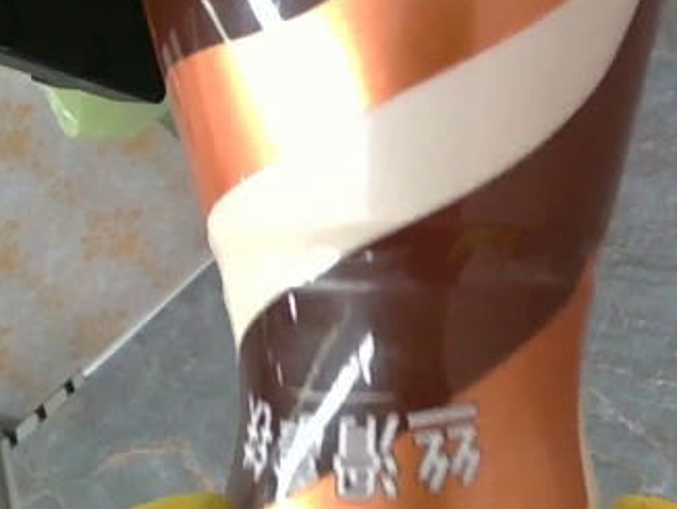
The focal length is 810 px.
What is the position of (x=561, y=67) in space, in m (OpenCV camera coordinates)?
(0.019, -0.016, 0.067)

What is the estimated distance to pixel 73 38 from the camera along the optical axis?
0.362ft

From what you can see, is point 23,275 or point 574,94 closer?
point 574,94

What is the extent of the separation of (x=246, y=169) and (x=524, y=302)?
2.7cm

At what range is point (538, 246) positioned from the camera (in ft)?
0.229

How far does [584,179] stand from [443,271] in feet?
0.050

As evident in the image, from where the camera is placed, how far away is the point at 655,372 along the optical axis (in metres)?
0.375

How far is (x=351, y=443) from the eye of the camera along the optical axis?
7.2 centimetres

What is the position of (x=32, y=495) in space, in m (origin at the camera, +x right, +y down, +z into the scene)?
(-0.211, 0.167, 0.591)

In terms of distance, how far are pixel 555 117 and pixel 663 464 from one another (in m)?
0.322

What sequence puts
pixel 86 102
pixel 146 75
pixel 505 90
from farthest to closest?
pixel 86 102, pixel 146 75, pixel 505 90

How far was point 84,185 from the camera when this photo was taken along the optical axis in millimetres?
680

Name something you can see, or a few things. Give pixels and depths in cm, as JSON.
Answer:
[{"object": "brown-red plastic bottle", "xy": [414, 154], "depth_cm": 6.7}]

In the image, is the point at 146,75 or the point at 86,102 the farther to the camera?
the point at 86,102

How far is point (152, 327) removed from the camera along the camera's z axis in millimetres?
645

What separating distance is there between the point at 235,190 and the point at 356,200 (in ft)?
0.040

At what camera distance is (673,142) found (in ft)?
1.514

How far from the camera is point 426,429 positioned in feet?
0.232
